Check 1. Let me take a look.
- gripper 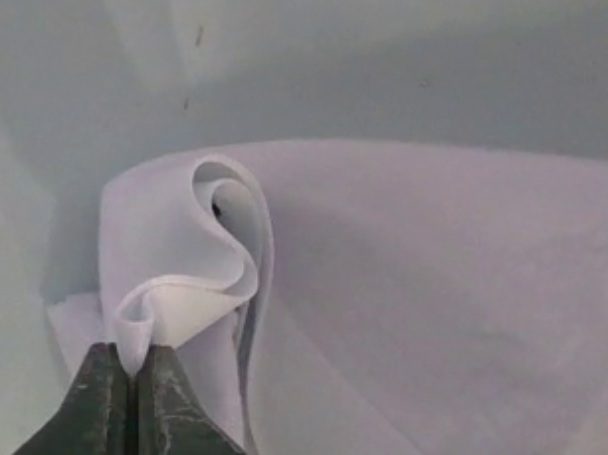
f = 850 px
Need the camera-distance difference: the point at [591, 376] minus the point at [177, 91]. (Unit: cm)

about 5.4 cm

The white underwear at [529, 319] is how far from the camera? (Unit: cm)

about 22.4 cm

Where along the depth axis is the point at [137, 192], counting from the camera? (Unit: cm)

about 17.7 cm

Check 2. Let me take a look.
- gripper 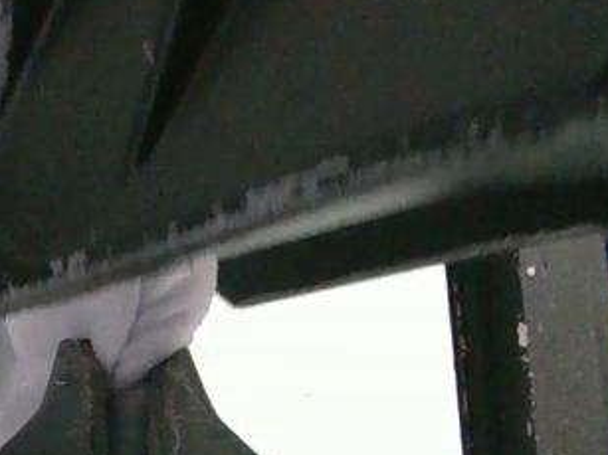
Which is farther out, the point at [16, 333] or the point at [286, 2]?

the point at [16, 333]

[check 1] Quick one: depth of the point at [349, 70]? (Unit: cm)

about 19.9 cm

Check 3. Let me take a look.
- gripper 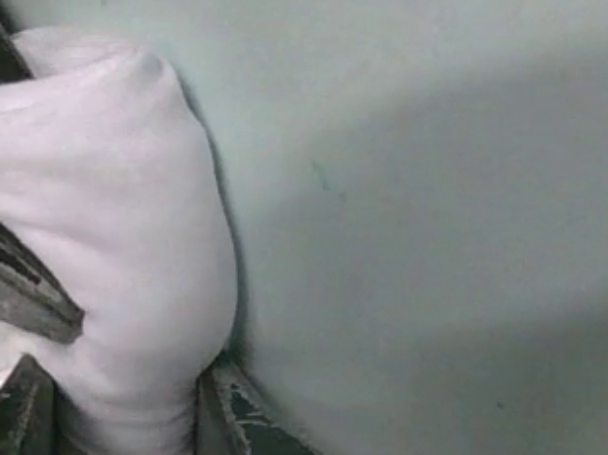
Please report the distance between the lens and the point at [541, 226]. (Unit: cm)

about 9.0 cm

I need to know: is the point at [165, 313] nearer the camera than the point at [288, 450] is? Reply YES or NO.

NO

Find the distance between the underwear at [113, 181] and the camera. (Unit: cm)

about 11.8 cm

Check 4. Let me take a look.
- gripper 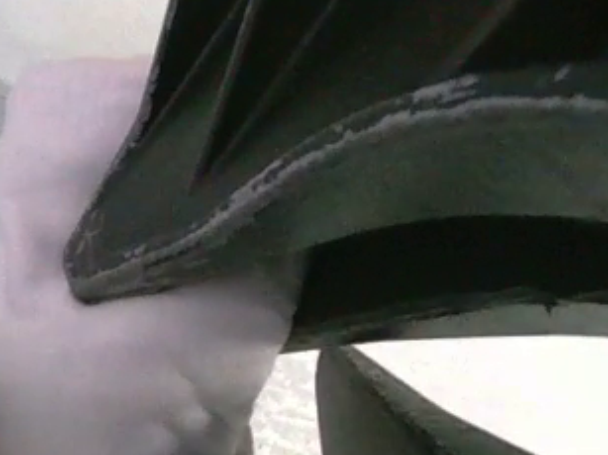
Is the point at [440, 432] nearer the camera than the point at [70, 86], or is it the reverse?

the point at [440, 432]

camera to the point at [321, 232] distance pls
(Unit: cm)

about 9.9 cm

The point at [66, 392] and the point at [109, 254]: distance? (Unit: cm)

about 2.1 cm

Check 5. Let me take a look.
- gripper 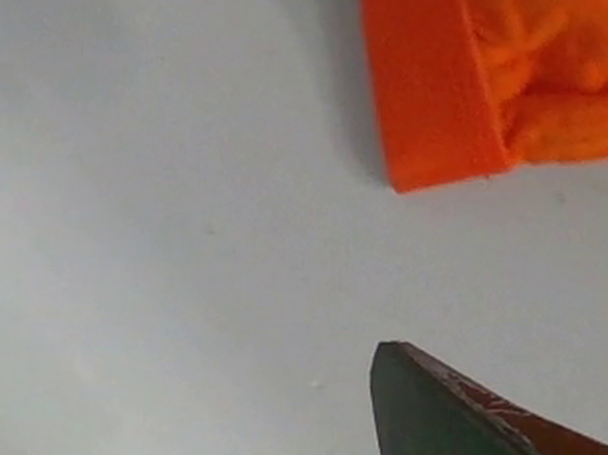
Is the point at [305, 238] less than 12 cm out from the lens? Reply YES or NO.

NO

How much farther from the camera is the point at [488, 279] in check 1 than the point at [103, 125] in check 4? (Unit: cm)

7.6 cm

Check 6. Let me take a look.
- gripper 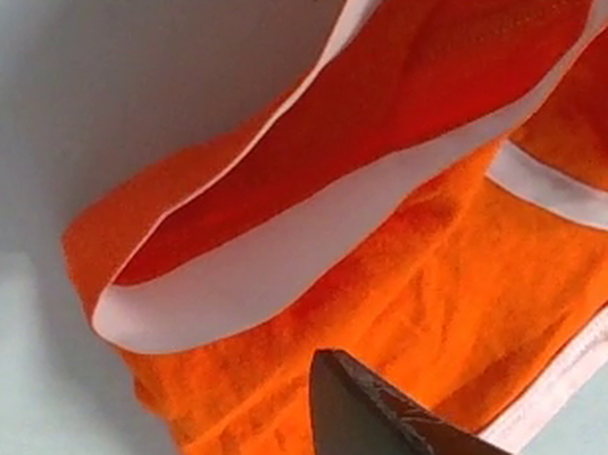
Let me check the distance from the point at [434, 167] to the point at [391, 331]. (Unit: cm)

about 7.1 cm

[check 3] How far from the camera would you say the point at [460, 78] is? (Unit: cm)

about 9.0 cm

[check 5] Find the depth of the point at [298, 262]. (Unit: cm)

about 24.3 cm

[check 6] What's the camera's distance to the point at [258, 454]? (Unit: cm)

about 21.5 cm

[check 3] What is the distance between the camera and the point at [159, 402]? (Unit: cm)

about 12.8 cm

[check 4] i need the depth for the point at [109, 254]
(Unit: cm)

about 12.1 cm

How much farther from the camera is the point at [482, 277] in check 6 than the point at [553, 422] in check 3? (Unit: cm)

13.0 cm

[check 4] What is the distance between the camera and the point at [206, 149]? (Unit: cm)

about 11.1 cm

